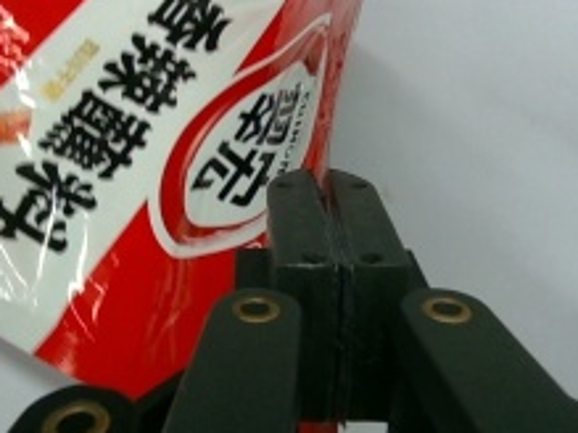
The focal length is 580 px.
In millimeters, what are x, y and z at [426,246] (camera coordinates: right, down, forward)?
(39, 9, 169)

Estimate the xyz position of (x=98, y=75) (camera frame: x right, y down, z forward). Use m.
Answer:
(-0.062, -0.046, 0.182)

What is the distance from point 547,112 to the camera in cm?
19.2

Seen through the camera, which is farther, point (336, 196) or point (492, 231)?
point (492, 231)

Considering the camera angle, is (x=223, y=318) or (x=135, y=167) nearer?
(x=223, y=318)

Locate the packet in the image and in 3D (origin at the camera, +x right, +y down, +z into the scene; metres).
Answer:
(104, 167), at (-0.055, -0.015, 0.169)

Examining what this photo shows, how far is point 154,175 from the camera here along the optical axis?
0.556 ft

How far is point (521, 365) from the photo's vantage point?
6.4 cm

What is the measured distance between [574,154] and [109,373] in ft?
0.502

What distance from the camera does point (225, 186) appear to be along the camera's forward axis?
0.168 m

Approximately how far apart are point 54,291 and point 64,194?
0.029 m

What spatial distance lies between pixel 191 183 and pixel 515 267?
0.316 ft

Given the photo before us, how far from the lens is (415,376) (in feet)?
0.227

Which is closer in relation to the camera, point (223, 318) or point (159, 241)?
point (223, 318)

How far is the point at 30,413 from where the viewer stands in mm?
59

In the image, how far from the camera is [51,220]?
0.522 feet

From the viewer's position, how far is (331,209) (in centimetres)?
10.7
